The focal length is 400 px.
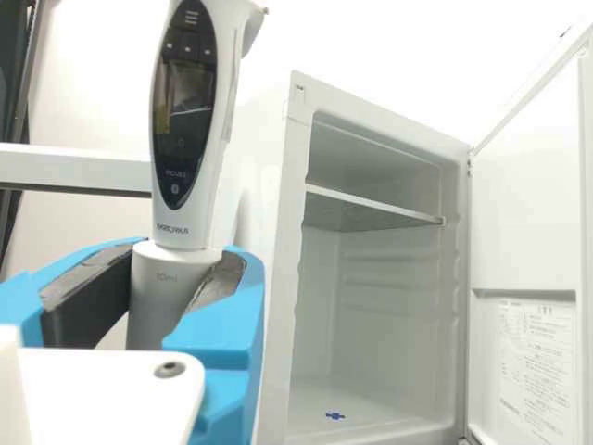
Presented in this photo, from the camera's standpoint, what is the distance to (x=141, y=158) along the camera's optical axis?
0.464 meters

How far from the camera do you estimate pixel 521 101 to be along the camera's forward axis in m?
0.438

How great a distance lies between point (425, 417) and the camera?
1.808ft

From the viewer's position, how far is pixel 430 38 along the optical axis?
697mm

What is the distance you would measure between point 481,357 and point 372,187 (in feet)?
1.079

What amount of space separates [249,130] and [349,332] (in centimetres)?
40.4

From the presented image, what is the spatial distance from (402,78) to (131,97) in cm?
90.9

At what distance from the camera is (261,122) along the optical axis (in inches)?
18.76

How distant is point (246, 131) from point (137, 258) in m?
0.413

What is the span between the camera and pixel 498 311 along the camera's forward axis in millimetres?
474

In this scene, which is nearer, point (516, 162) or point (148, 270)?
point (148, 270)

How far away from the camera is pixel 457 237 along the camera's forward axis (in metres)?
0.586

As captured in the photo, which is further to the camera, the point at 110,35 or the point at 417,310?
the point at 110,35

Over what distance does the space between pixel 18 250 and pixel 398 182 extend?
111.9cm

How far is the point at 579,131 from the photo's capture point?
333 mm

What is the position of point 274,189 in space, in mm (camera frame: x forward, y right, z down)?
(432, -28, -35)

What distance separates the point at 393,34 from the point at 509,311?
554 millimetres

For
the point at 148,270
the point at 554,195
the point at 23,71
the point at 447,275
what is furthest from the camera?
the point at 23,71

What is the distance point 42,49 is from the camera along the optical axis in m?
1.283

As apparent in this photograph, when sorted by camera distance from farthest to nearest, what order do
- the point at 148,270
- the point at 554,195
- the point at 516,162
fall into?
the point at 516,162, the point at 554,195, the point at 148,270

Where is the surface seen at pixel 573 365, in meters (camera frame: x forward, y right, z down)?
(0.329, 0.219, 0.116)

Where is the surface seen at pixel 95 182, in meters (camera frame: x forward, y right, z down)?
(0.453, -0.227, -0.045)

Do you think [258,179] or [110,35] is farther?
[110,35]
